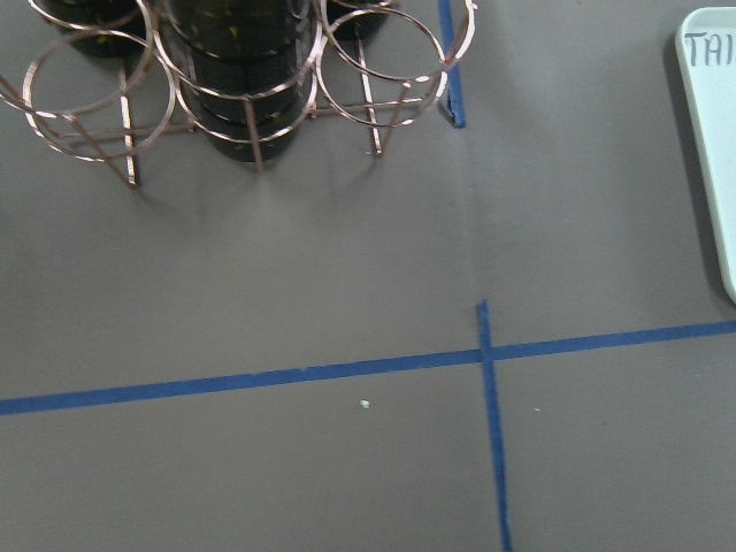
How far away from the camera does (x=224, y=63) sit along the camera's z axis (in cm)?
27.8

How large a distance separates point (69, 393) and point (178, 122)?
0.198 meters

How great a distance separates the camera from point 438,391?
0.382 meters

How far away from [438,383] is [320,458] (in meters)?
0.097

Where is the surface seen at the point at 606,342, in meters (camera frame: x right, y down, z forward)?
(0.181, 0.048, 0.408)

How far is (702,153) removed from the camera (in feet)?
1.451

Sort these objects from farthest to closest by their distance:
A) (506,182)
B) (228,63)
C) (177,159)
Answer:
(506,182)
(177,159)
(228,63)

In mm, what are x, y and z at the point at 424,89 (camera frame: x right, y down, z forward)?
(44, -149, 419)

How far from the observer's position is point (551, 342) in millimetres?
401

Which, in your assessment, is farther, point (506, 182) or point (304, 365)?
point (506, 182)

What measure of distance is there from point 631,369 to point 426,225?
7.54 inches

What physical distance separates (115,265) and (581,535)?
1.237 ft

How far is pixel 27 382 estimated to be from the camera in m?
0.343

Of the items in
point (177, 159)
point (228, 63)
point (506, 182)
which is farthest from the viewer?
point (506, 182)

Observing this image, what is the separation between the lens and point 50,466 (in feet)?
1.107

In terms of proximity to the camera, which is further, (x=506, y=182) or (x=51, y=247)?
(x=506, y=182)

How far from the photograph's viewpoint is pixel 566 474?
38.7cm

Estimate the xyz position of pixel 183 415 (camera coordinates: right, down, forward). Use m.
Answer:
(-0.122, 0.090, 0.354)

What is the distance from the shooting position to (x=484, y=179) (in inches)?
16.26

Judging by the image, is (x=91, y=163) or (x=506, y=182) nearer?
(x=91, y=163)

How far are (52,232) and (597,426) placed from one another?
409 millimetres

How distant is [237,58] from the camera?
27.3 cm

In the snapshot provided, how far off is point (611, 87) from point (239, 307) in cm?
34.8
